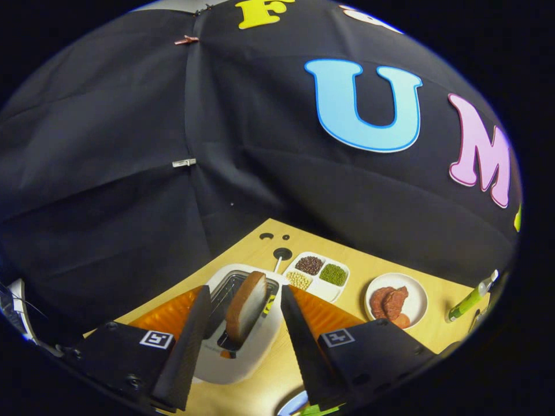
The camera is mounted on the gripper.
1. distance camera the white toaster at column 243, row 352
The white toaster at column 243, row 352 sits about 14.6 centimetres away.
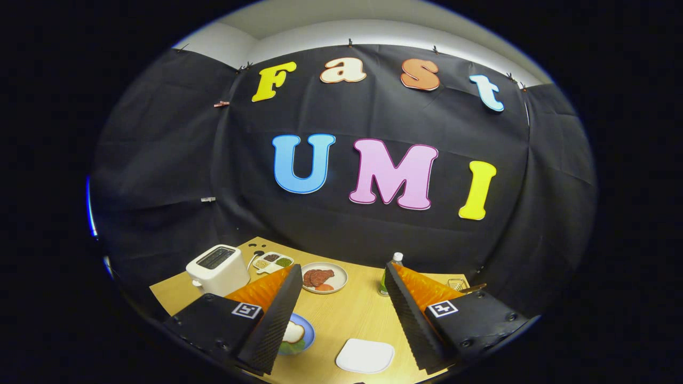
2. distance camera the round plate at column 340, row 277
The round plate at column 340, row 277 sits about 65.5 centimetres away.
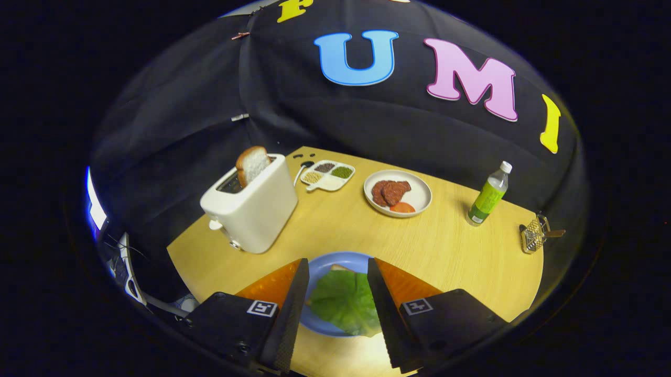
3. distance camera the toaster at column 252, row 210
The toaster at column 252, row 210 sits about 29.5 centimetres away.
